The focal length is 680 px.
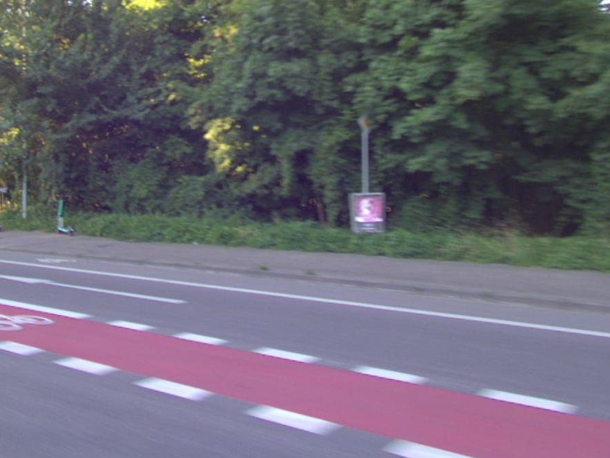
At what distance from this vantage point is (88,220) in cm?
2160

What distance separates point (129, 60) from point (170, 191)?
16.4ft

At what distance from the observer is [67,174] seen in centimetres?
2163

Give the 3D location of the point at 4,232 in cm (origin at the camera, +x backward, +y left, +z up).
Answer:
(-2212, 1023, -21)

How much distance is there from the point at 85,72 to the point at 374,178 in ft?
31.9

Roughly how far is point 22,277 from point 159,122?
36.3 feet

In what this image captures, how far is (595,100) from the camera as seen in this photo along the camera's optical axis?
13749 millimetres

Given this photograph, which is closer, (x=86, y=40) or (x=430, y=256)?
(x=430, y=256)

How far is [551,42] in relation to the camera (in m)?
14.4

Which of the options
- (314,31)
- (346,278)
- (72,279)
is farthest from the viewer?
(314,31)

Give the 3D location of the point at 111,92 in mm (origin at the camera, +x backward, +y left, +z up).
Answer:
(-21769, 6343, 4367)

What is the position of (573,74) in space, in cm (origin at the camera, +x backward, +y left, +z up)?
(-1409, -493, 286)

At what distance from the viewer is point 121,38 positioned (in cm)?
2099

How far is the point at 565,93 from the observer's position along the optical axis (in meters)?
16.4

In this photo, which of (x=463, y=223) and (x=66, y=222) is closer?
(x=463, y=223)

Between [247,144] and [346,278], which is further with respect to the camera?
[247,144]

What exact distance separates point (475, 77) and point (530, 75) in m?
4.55

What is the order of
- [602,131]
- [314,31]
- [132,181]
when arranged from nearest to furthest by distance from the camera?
[602,131]
[314,31]
[132,181]

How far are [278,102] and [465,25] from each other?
4.87m

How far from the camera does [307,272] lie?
41.8 feet

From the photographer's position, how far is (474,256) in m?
14.6

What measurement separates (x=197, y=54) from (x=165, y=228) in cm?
591

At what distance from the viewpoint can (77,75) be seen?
1905cm
